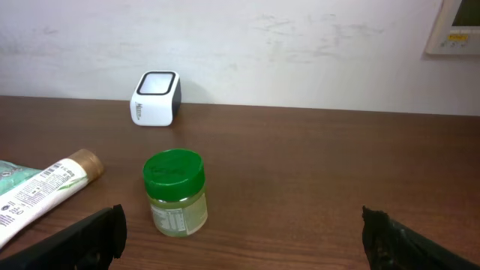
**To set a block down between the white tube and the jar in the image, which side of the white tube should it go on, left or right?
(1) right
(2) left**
(1) right

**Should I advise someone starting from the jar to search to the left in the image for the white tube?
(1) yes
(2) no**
(1) yes

